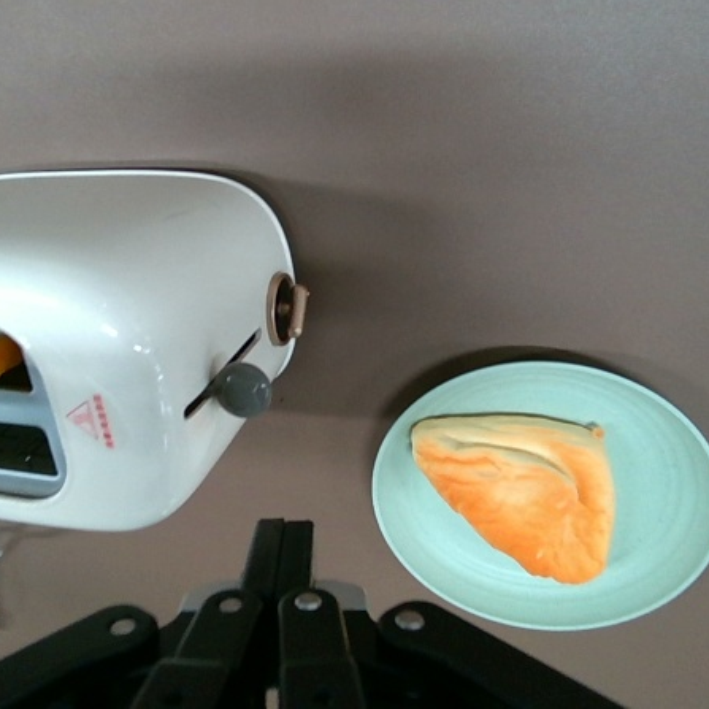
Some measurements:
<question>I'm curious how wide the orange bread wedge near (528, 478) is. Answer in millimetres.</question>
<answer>Around 96 mm across.</answer>
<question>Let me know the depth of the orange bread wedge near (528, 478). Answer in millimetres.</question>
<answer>It's 333 mm away.</answer>
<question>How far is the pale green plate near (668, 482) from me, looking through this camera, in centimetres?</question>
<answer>35.3 cm from the camera.</answer>
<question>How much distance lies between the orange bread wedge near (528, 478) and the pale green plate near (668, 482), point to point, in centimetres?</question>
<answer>~9.1 cm</answer>
